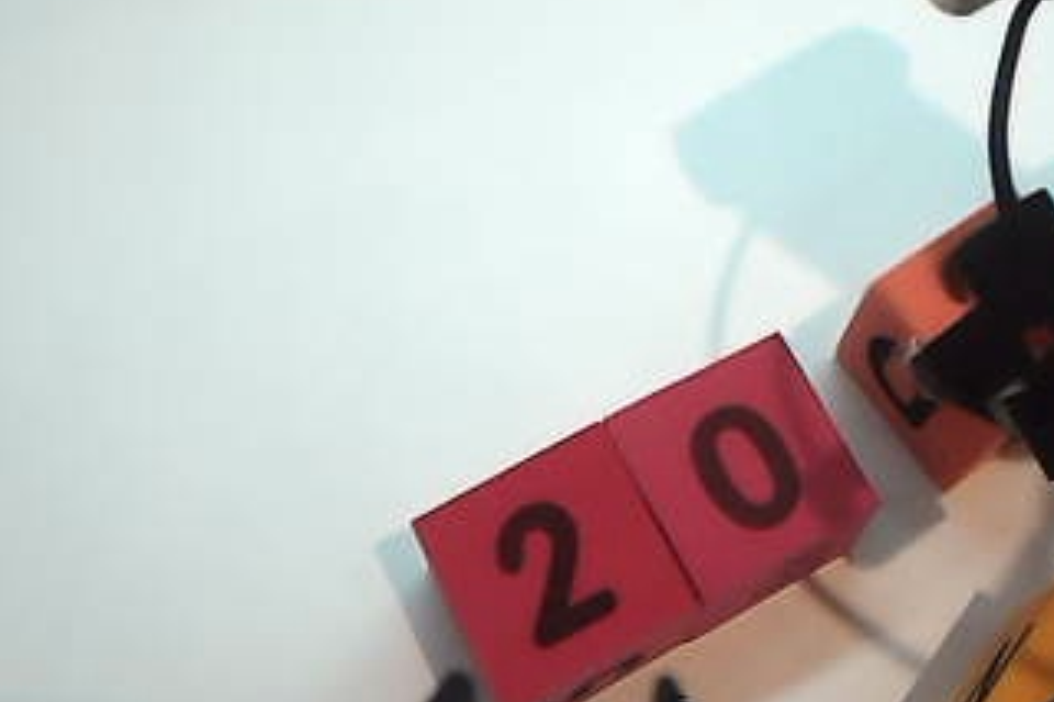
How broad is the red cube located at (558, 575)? Roughly 2.0 inches
